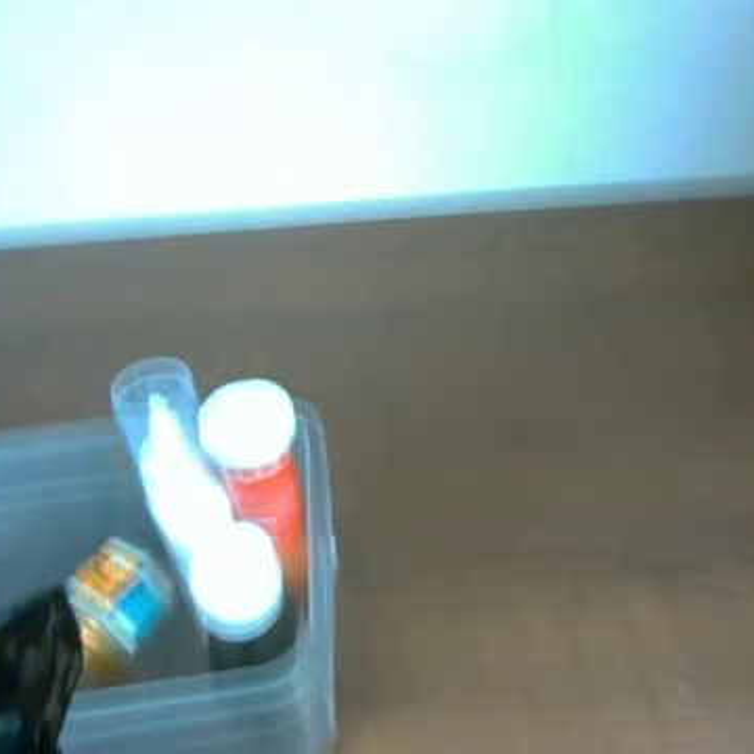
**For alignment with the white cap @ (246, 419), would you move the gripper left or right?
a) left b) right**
a)

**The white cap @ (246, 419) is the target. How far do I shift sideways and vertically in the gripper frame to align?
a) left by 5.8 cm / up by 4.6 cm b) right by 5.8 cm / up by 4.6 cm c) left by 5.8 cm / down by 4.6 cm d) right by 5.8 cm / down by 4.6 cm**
c)

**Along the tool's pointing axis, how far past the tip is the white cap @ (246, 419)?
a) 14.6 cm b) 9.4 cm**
a)

